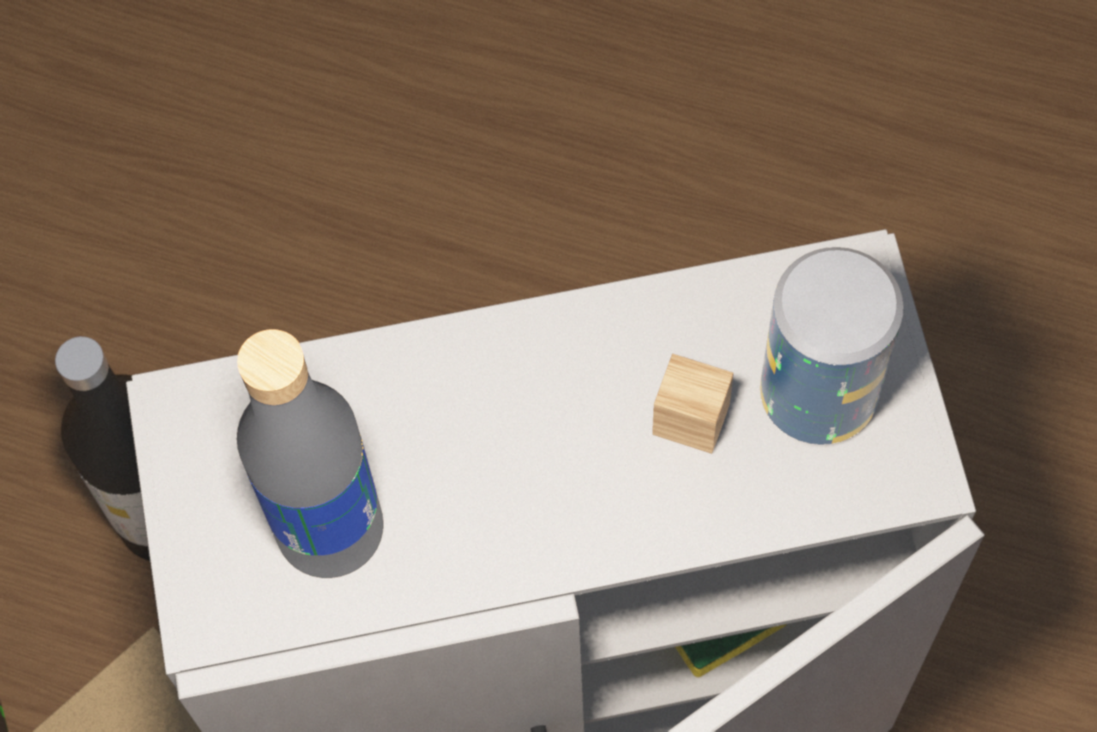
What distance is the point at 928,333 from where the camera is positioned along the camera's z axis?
5.688ft

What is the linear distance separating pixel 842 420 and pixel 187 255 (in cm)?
74.2

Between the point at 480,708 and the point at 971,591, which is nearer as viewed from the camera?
the point at 480,708

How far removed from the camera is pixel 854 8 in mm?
1851

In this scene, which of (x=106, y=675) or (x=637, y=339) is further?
(x=106, y=675)

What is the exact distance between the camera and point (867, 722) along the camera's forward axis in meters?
1.506

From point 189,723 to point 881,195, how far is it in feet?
2.235

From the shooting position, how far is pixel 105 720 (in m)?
1.601

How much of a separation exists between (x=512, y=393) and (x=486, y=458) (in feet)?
0.136

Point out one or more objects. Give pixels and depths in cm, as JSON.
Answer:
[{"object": "can", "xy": [829, 345], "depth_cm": 112.3}, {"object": "block", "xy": [692, 403], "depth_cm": 119.4}]

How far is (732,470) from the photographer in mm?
1228

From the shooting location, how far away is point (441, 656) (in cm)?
121.1

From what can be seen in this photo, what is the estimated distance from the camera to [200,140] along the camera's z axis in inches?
71.56

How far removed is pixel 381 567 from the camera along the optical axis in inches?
47.66

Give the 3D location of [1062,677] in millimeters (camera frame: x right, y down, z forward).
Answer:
(375, 228, 1623)

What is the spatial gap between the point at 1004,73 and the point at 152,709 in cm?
85.0

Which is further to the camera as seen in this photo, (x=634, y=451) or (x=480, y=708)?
(x=480, y=708)

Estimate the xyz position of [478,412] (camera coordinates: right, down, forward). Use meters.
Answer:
(-0.039, 0.026, 1.245)
